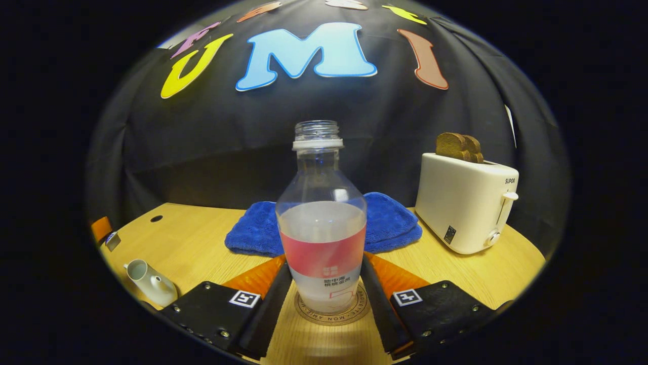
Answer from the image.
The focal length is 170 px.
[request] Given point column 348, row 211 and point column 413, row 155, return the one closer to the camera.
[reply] Point column 348, row 211.
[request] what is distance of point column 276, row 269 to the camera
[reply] 4.3 in.
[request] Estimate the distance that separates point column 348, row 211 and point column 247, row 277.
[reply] 3.6 in.
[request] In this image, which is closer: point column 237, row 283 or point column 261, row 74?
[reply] Point column 237, row 283.
